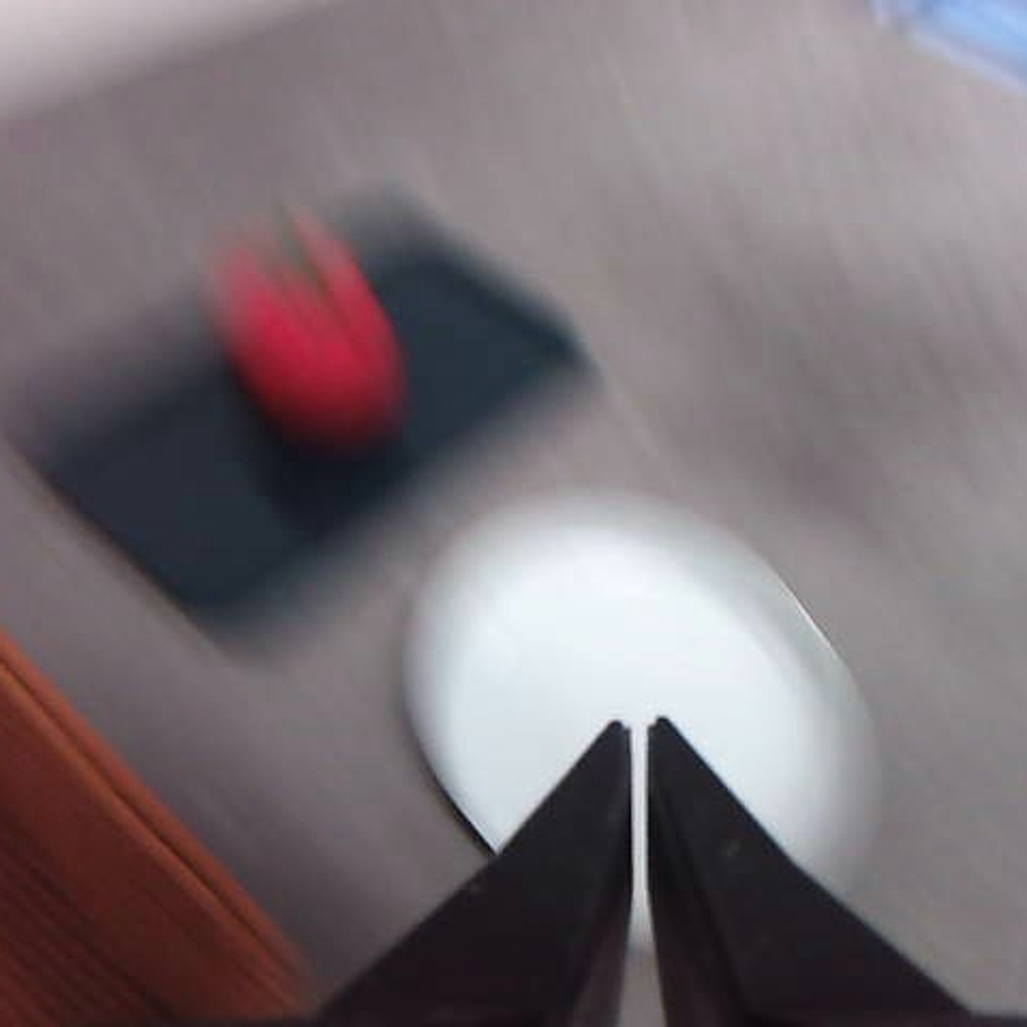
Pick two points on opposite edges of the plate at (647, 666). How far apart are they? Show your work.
Actual size: about 18.9 cm
Edges: (436, 775), (834, 649)
Size in pixels = sqrt((834 - 436)^2 + (775 - 649)^2) = 417 px
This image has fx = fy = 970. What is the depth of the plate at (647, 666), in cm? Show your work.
Distance = focal length * actual size / size in pixels = 970 * 18.9 / 417 = 44.0 cm
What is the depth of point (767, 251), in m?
0.700
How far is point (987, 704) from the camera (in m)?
0.468
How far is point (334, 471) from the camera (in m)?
0.503
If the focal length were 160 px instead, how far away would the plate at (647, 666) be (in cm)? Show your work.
Distance = focal length * actual size / size in pixels = 160 * 18.9 / 417 = 7.3 cm
